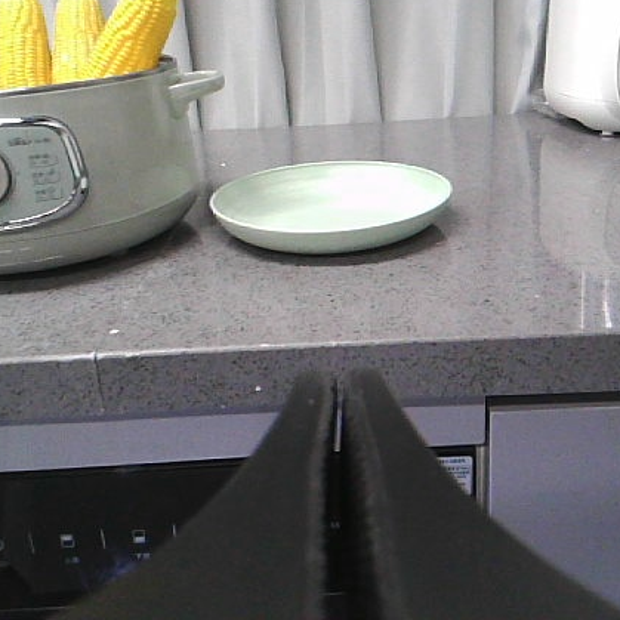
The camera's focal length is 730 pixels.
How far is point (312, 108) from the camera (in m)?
1.033
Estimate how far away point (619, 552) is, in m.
0.488
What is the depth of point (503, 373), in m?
0.428
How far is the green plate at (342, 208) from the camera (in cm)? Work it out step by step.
Real size: about 18.6 cm
Edge pixels: (210, 208), (444, 208)
Size in pixels = 444 - 210 = 234 px
Distance = focal length * real size / size in pixels = 730 * 18.6 / 234 = 58.0 cm
